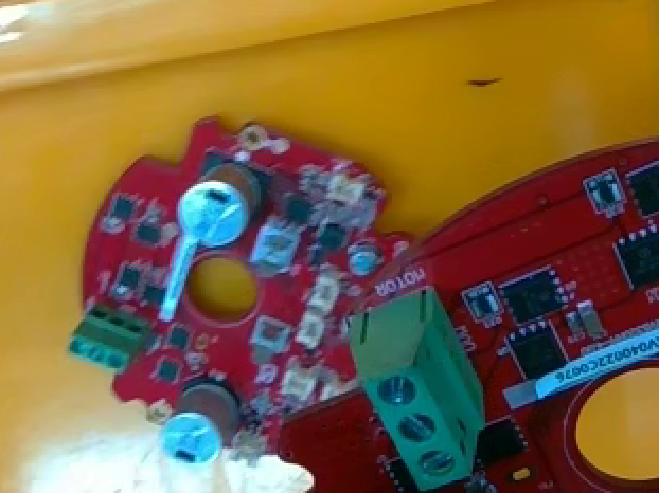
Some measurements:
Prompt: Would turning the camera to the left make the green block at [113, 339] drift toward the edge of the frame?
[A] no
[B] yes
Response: [A] no

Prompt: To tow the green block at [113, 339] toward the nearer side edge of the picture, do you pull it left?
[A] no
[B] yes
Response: [B] yes

